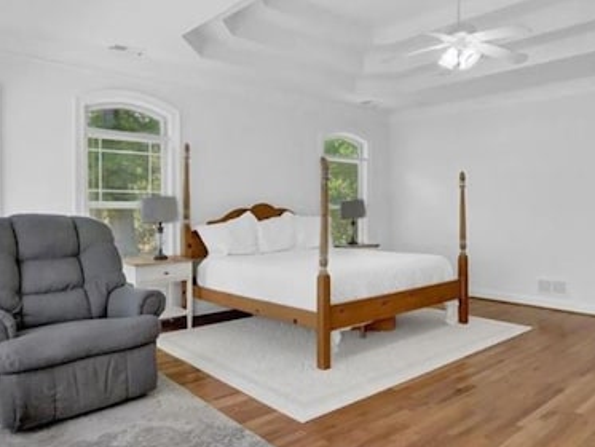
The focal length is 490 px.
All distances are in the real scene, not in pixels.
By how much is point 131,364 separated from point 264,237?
8.14ft

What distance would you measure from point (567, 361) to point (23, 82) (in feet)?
16.9

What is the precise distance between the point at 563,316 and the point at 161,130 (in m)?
4.82

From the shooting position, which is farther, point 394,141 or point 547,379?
point 394,141

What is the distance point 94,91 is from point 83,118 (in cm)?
29

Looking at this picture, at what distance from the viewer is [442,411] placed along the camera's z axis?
2951 mm

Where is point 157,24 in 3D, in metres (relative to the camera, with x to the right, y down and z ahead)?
(-1.13, -1.63, 4.07)

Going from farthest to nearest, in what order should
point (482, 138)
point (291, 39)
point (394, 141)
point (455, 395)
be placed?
1. point (394, 141)
2. point (482, 138)
3. point (291, 39)
4. point (455, 395)

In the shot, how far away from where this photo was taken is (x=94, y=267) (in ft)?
12.4

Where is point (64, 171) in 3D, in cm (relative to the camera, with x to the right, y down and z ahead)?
(-210, -49, 470)

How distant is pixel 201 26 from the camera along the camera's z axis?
4369mm

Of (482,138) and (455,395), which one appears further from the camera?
(482,138)

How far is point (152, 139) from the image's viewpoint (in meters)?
5.28

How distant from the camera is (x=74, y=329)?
310cm

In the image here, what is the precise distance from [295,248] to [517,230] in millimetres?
2817

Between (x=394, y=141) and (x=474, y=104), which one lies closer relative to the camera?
(x=474, y=104)

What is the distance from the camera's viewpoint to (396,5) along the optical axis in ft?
14.7

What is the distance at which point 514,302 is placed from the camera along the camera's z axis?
19.6ft

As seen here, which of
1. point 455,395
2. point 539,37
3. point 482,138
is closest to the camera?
point 455,395

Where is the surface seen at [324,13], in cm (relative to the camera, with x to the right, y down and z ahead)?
(28, -208, 476)

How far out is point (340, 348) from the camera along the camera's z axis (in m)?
4.18

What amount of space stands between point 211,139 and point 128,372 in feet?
10.1

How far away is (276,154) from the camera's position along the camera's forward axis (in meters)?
6.20
